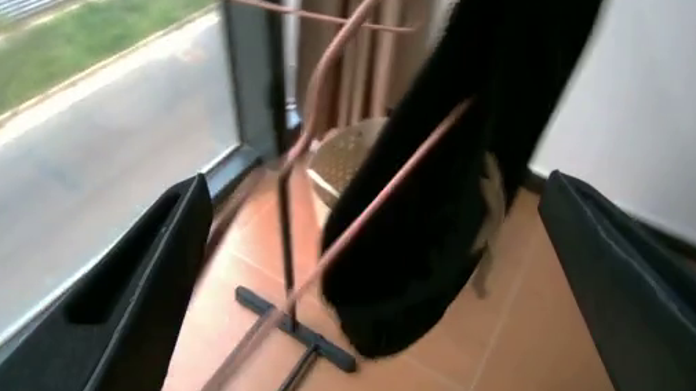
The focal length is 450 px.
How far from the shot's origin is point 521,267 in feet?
5.124

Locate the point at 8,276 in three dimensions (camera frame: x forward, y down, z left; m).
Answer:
(0.991, 0.182, 0.765)

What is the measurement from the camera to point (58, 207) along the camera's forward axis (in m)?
1.041

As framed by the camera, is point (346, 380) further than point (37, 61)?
Yes

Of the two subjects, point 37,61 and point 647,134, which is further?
point 647,134

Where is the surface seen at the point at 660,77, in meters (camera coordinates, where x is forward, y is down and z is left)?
(1.220, -0.322, -0.854)

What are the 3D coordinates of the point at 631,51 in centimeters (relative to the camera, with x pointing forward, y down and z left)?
(123.3, -39.7, -78.2)

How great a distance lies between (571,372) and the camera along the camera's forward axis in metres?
1.259

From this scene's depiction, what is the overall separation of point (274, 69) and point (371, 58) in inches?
12.50

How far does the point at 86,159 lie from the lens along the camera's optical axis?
1062 millimetres

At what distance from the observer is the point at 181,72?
1.244 meters

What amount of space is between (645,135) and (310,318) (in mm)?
1136

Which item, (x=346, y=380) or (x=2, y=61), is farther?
(x=346, y=380)

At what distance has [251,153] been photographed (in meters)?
1.556

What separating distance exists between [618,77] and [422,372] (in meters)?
1.026

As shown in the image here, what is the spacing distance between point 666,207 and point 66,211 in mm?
1721

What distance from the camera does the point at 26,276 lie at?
103.6 cm

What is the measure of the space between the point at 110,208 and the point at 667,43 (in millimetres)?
1531

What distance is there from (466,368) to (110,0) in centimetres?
131.1

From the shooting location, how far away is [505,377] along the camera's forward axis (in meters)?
1.265

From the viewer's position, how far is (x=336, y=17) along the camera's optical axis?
4.300 ft
